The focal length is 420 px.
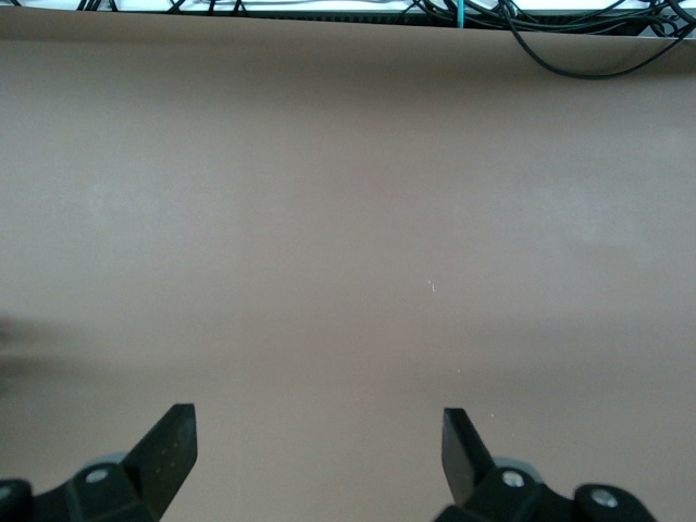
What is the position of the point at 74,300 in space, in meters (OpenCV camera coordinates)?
(-0.373, 0.051, 0.563)

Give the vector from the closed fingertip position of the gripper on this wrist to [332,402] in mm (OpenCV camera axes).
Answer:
(-15, 133, 414)

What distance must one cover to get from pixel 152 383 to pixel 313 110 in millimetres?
430

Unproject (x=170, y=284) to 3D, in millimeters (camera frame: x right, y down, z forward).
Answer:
(-244, 29, 566)

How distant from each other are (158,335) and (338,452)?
0.968 ft

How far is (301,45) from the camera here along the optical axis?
1.842ft

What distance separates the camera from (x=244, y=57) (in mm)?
560

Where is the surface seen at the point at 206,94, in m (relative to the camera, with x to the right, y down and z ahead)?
(-0.193, -0.226, 0.559)

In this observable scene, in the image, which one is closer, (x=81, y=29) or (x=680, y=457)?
(x=81, y=29)

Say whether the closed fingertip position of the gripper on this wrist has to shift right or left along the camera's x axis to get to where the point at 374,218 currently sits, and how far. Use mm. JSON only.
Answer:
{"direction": "right", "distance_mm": 43}

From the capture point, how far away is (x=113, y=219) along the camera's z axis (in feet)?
1.84

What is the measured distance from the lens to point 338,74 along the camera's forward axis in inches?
22.22

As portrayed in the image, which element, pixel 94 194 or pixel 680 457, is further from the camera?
pixel 680 457

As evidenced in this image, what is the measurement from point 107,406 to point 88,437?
0.05 meters

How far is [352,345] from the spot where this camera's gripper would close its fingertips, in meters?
0.42

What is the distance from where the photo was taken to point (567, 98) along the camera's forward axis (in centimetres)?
57.6

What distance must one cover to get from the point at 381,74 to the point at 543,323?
40.9 centimetres

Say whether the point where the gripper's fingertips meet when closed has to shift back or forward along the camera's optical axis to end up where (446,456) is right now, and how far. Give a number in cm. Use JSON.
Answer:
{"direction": "back", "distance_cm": 2.2}

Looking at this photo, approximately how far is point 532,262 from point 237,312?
410mm

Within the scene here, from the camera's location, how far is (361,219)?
1.873 ft

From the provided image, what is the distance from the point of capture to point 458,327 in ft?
1.90

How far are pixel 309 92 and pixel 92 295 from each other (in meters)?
0.40

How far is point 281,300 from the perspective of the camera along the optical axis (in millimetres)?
571

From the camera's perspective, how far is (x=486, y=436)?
0.59 m
